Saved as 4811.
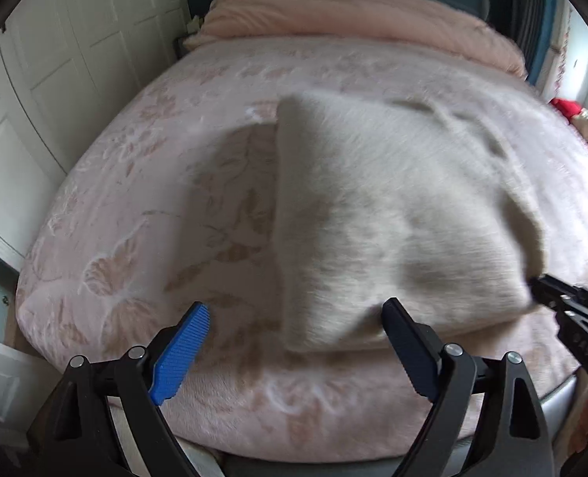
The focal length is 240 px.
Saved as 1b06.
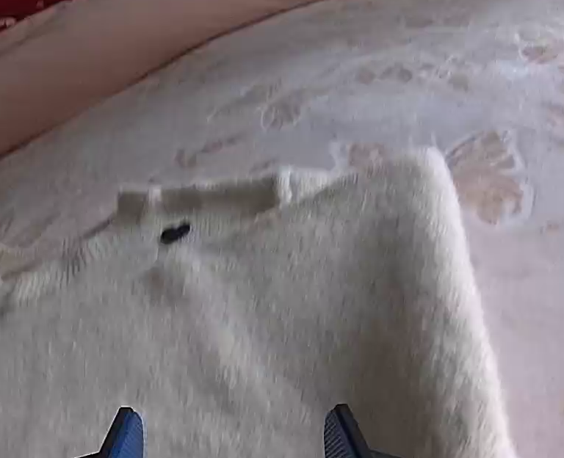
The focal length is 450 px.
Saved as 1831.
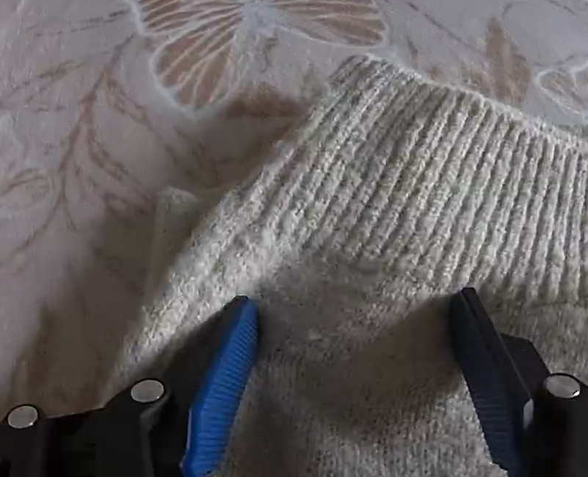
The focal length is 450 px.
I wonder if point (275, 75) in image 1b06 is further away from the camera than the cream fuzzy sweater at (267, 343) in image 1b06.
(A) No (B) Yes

B

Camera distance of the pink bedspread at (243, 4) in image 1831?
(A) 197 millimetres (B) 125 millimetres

A

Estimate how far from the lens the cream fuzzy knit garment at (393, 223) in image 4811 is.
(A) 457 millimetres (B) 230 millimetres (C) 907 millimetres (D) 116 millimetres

D

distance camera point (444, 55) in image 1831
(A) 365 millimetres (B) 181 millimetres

B

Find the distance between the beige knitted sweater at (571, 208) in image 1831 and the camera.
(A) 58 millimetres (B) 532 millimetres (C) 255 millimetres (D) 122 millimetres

D

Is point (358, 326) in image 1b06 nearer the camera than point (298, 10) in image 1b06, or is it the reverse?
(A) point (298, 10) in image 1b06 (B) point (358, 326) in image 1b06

B

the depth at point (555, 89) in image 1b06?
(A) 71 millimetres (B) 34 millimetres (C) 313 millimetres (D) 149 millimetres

C

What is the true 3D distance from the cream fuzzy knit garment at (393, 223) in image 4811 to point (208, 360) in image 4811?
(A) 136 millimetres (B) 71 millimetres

A

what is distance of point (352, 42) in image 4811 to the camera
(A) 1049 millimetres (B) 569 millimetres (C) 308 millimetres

B

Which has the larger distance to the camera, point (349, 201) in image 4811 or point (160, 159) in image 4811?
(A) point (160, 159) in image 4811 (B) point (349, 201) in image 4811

A

